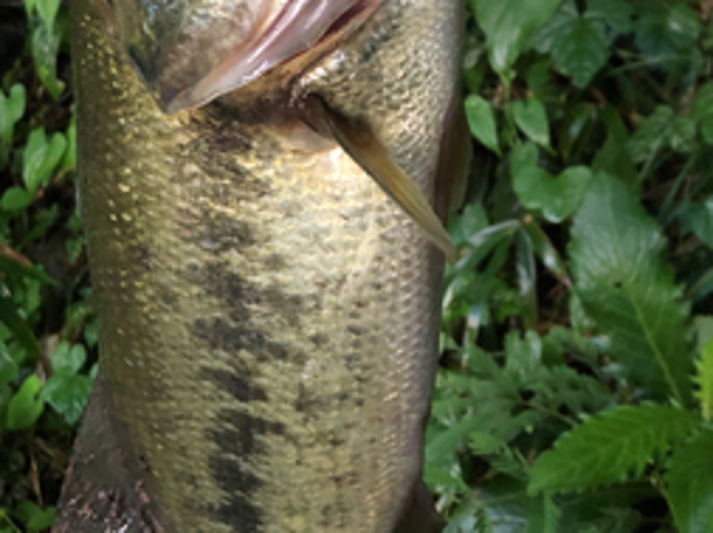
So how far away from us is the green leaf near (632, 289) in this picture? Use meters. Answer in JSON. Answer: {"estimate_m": 0.360}
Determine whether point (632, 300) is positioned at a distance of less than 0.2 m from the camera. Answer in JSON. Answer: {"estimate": false}
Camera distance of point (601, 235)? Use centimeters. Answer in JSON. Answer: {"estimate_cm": 36.8}
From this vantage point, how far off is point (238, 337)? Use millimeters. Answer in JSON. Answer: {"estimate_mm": 245}
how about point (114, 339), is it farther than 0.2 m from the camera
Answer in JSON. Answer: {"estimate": true}
